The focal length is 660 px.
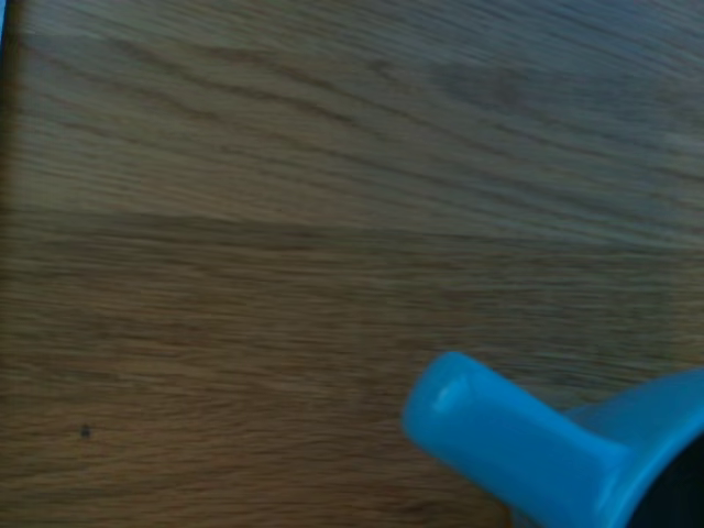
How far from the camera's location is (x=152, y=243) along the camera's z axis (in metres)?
0.21

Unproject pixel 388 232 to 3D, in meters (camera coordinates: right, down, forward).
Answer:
(0.009, -0.012, 0.215)

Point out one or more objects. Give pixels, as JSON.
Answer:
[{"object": "mug", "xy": [528, 446]}]

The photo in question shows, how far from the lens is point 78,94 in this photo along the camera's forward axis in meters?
0.21

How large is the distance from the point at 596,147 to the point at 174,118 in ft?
0.46

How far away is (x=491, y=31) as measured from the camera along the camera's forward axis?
22.6 cm

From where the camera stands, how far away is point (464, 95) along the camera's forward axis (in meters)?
0.22

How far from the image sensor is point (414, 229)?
21.6cm

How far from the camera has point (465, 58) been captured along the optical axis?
224mm

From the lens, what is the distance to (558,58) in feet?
0.75

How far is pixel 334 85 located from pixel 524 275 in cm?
8.9

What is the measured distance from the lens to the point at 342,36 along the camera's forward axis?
22.0 centimetres

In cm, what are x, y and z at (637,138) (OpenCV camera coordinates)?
(9.5, -4.4, 22.8)

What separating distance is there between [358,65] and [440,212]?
0.185 feet

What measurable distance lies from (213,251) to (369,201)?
0.171 feet
